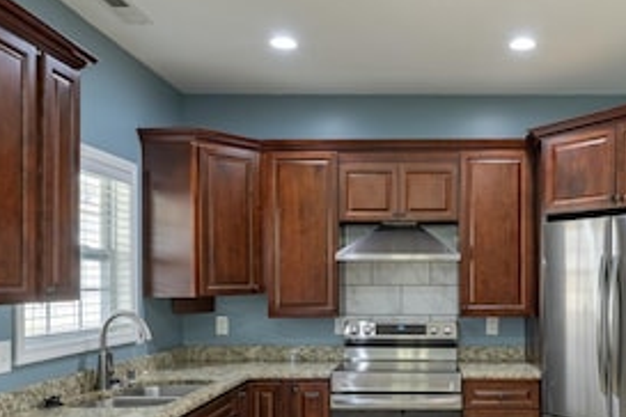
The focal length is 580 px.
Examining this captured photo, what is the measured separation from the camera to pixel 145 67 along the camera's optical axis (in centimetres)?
414

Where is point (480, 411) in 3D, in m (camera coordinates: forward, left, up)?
(3.31, -1.04, -1.26)

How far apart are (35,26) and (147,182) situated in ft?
5.24

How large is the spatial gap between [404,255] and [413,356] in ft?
2.42

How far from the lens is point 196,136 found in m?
3.92

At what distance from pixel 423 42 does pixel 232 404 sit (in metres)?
2.36

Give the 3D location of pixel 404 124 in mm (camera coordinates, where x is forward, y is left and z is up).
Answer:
(4330, -716, 591)

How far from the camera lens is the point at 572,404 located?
2.98m

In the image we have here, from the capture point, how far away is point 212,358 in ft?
13.9

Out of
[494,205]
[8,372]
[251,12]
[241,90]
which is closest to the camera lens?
[8,372]

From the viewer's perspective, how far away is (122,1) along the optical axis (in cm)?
322

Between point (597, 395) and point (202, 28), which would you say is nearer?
point (597, 395)

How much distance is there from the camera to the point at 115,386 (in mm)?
3241

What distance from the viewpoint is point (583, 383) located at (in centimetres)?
292

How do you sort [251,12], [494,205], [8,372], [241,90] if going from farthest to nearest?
[241,90] > [494,205] > [251,12] > [8,372]

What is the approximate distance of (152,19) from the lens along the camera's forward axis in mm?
3405

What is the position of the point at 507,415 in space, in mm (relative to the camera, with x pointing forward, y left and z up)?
(3274, -1210, -1284)

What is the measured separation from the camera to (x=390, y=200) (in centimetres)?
398

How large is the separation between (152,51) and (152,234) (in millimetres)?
1090

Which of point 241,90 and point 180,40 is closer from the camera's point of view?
point 180,40

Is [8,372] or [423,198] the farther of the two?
[423,198]

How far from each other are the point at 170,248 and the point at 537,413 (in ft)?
8.23

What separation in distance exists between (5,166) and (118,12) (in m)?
1.40
